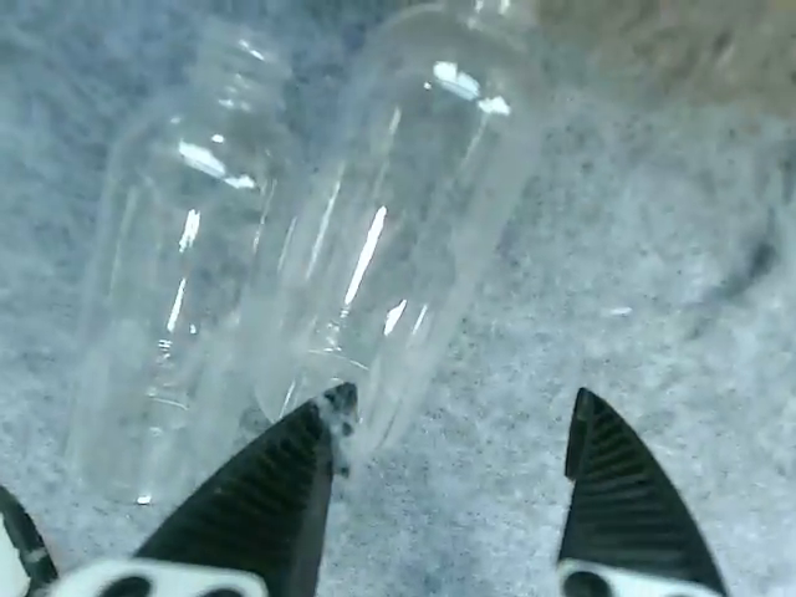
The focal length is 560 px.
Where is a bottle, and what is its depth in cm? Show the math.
Location: (194, 208)
Edges: (97, 246), (261, 278)
Apparent size = sqrt((261 - 97)^2 + (278 - 246)^2) = 167 px
True size: about 4.4 cm
Distance from the camera = focal length * true size / apparent size = 560 * 4.4 / 167 = 14.8 cm
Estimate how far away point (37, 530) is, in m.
0.194
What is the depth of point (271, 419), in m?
0.171
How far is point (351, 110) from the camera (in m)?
0.136
